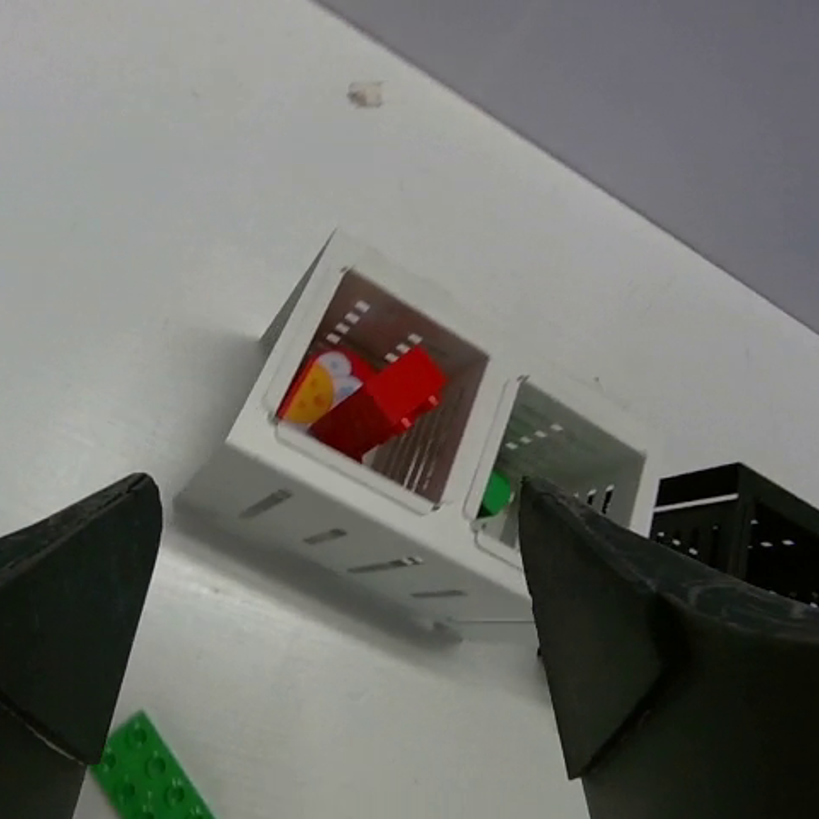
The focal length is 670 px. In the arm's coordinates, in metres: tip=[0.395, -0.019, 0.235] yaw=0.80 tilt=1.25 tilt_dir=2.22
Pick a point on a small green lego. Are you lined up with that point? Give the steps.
Small green lego: at (140, 777)
Going straight down, the gripper lands at: (170, 578)
Error right in the picture ≈ -0.006 m
Error up in the picture ≈ -0.090 m
Picture right, in the arm's axes = (cos(yaw), sin(yaw)) = (cos(0.80), sin(0.80)) = (0.697, 0.717)
Picture up, in the arm's axes = (-sin(yaw), cos(yaw)) = (-0.717, 0.697)
Move = error right × picture right + error up × picture up = -0.006 × (0.697, 0.717) + (-0.090) × (-0.717, 0.697) = (0.060, -0.067) m
Target = tip + move = (0.395, -0.019) + (0.060, -0.067) = (0.455, -0.086) m
Distance to move = √(0.060² + (-0.067)²) = 0.090 m
Lined up (within 0.02 m)? 0.090 ≥ 0.02, so no
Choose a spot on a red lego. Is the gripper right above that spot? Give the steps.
Red lego: at (394, 396)
Going straight down, the gripper lands at: (170, 578)
Error right in the picture ≈ 0.053 m
Error up in the picture ≈ 0.057 m
Picture right, in the arm's axes = (cos(yaw), sin(yaw)) = (cos(0.80), sin(0.80)) = (0.697, 0.717)
Picture up, in the arm's axes = (-sin(yaw), cos(yaw)) = (-0.717, 0.697)
Move = error right × picture right + error up × picture up = 0.053 × (0.697, 0.717) + 0.057 × (-0.717, 0.697) = (-0.004, 0.078) m
Target = tip + move = (0.395, -0.019) + (-0.004, 0.078) = (0.391, 0.059) m
Distance to move = √((-0.004)² + 0.078²) = 0.078 m
Lined up (within 0.02 m)? 0.078 ≥ 0.02, so no
